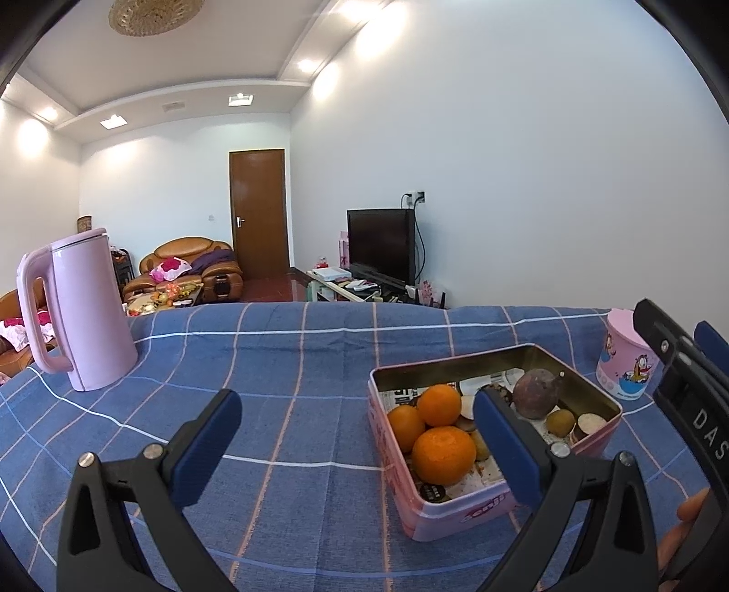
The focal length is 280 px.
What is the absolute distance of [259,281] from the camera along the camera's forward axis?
404.2 cm

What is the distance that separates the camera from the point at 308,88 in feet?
9.348

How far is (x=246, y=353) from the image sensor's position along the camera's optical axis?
0.332 metres

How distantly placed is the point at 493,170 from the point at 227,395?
4.553 ft

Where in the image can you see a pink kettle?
[86,313]

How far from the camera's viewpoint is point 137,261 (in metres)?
3.168

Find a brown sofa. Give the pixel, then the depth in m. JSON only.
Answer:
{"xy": [221, 268], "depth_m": 2.990}

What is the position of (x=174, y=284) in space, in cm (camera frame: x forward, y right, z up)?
(200.1, -154.1, 22.7)

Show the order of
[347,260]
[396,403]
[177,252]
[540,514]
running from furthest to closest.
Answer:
[177,252] > [347,260] > [396,403] > [540,514]

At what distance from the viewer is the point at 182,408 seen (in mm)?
250

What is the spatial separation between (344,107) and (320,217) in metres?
1.301

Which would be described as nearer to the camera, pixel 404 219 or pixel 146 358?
pixel 146 358

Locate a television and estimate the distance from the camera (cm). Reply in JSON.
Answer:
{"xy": [380, 246], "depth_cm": 179.6}

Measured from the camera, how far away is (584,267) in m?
0.786

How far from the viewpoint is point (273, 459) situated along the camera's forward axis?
0.655 ft

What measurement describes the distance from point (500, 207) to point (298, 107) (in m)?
3.744

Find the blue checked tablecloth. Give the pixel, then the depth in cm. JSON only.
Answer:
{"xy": [283, 364], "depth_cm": 32.1}

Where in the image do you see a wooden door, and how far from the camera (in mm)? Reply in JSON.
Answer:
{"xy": [258, 213], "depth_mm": 3953}

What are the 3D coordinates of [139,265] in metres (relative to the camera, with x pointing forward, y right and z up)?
(3.019, -3.051, 0.652)

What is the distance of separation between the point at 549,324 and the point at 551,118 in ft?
3.415

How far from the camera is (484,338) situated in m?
0.318

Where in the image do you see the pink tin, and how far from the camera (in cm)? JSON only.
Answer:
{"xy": [437, 509], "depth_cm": 11.5}

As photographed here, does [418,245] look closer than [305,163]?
Yes
